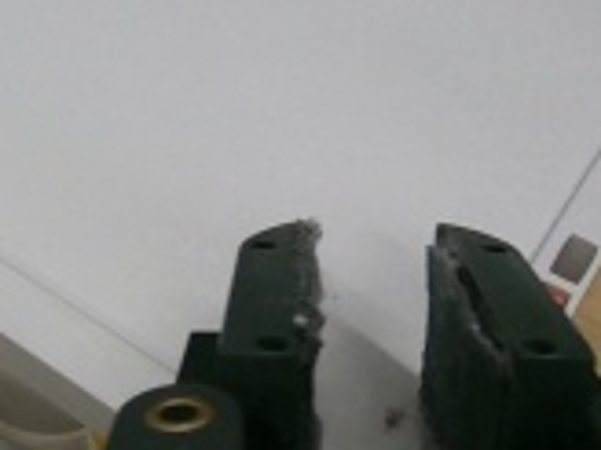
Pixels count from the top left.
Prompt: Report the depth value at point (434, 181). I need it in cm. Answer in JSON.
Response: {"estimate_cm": 13.8}

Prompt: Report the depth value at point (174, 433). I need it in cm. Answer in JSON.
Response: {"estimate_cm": 6.6}

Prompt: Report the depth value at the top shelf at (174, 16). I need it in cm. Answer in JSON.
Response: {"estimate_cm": 16.6}

